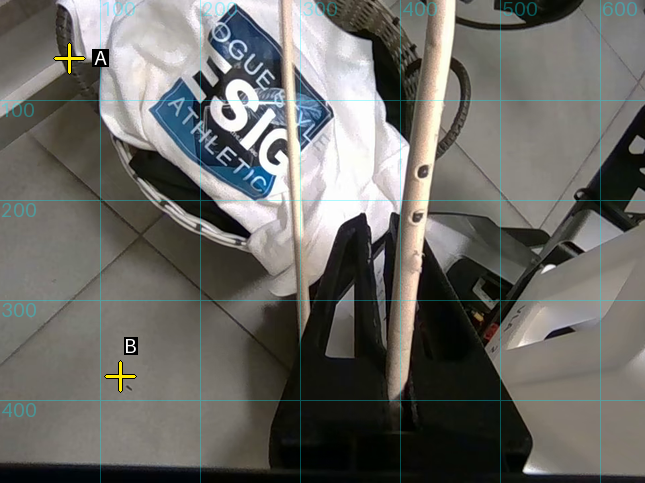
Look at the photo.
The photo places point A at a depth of 0.40 meters.
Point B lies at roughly 0.72 meters from the camera.
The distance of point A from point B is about 0.51 meters.
